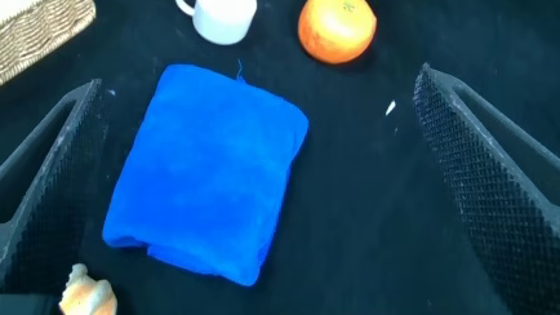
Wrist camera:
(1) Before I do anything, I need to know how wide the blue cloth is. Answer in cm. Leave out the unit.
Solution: 11.4
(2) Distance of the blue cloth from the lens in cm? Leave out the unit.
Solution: 28.8
